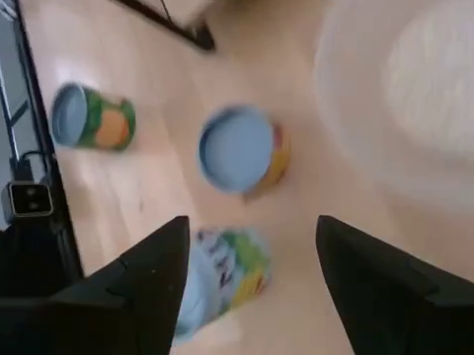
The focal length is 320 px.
Input: In which direction and by how much should the end effector translate sideways to align with the green can? Reply in plain English.
Output: Just about 0.135 meters to the left.
Input: How far away from the viewer does the green can sit? Reply in plain English.
Output: Its depth is about 0.295 meters.
